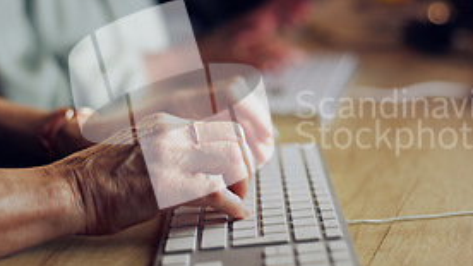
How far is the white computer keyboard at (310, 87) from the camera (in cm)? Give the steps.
Edges: (263, 75), (352, 75)
True size ≈ 16.0 cm
Apparent size = 352 - 263 = 89 px
Focal length ≈ 620 px
Distance from the camera = focal length * true size / apparent size = 620 * 16.0 / 89 = 111.5 cm
